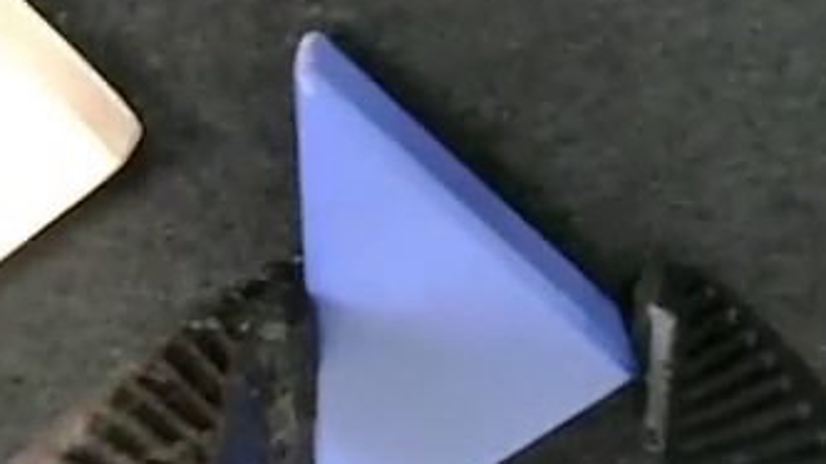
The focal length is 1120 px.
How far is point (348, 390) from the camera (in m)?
0.127
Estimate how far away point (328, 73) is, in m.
0.108
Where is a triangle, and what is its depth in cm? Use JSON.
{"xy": [465, 336], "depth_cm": 12.2}
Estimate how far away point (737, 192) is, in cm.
11.3
